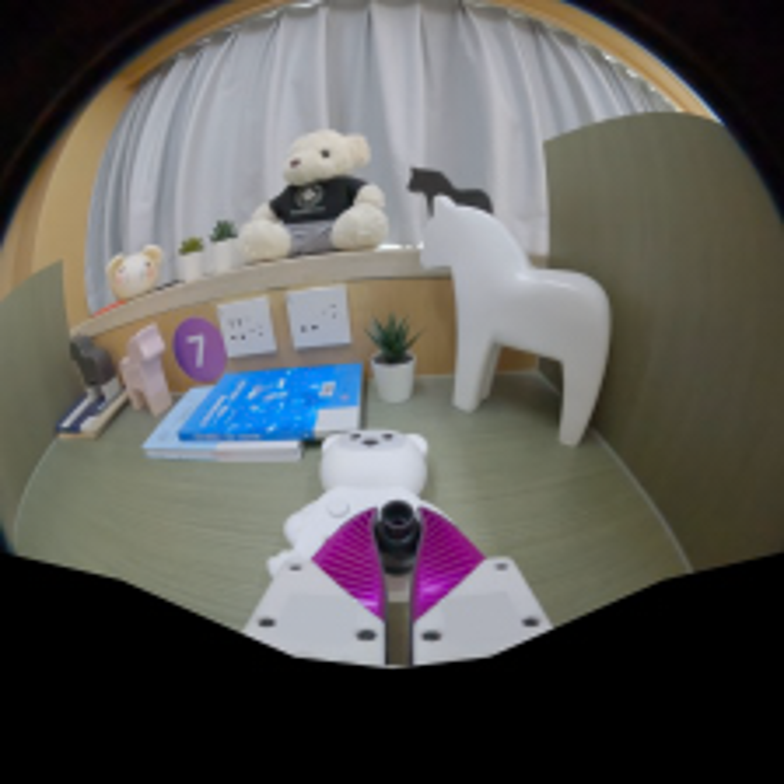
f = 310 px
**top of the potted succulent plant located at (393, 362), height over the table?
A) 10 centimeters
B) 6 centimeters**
A) 10 centimeters

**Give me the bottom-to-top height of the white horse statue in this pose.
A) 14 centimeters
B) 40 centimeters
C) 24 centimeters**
C) 24 centimeters

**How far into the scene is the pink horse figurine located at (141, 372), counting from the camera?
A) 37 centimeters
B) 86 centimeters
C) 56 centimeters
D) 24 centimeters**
A) 37 centimeters

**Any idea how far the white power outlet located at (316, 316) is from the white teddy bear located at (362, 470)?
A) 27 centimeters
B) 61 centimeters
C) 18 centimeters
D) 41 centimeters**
A) 27 centimeters

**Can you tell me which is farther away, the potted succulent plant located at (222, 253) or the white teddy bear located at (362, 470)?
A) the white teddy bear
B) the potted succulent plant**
B) the potted succulent plant

